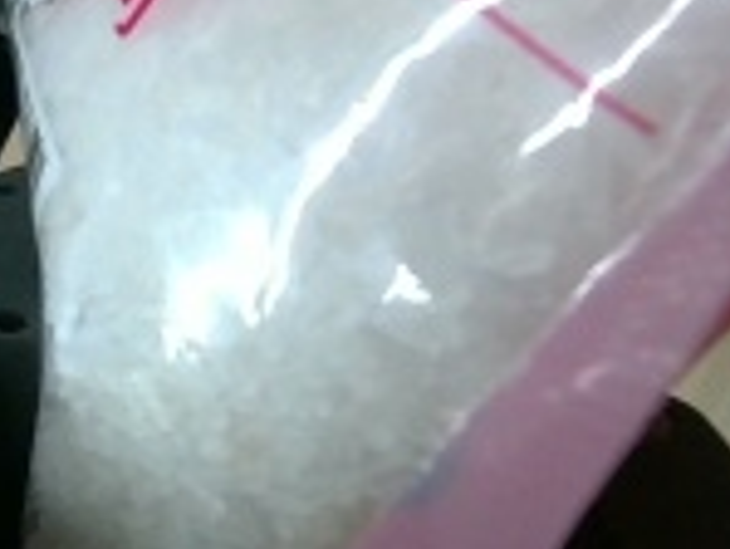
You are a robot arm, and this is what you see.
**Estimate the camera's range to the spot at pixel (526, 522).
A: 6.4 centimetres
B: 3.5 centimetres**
A

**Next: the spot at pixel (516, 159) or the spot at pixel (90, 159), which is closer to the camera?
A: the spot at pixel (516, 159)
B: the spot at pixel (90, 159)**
A

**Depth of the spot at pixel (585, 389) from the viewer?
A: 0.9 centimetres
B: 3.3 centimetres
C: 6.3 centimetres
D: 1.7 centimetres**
C

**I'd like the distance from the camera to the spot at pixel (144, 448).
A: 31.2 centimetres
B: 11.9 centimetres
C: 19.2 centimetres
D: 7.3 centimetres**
D

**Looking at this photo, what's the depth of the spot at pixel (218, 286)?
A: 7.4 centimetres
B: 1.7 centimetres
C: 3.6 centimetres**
A

